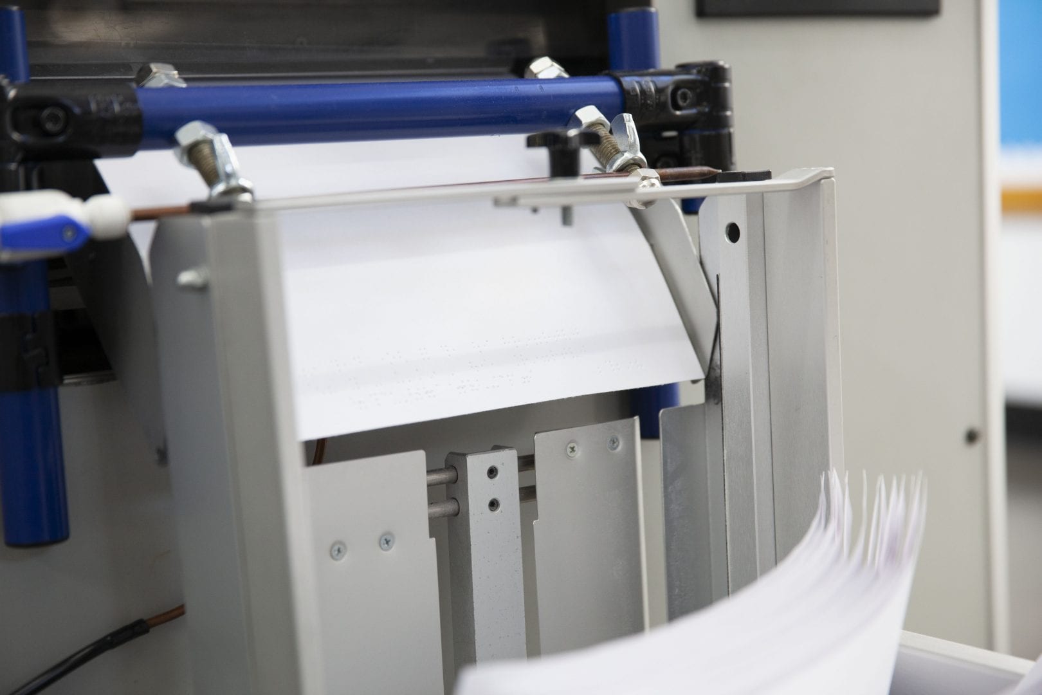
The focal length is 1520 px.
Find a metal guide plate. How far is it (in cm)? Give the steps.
Pixel: (588, 535)
Edge pixels: (586, 645), (592, 426)
Size in the image = sqrt((592 - 586)^2 + (645 - 426)^2) = 219 px
Physical size: about 11.0 cm
Depth = focal length * physical size / size in the image = 1520 * 11.0 / 219 = 76.3 cm
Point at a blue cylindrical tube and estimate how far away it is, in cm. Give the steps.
Pixel: (371, 109)
Edge pixels: (142, 118), (621, 101)
Size in the image = sqrt((621 - 142)^2 + (118 - 101)^2) = 479 px
Physical size: about 23.9 cm
Depth = focal length * physical size / size in the image = 1520 * 23.9 / 479 = 75.8 cm
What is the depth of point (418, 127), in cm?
77.2
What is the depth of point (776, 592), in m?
0.612
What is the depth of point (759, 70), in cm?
99.7
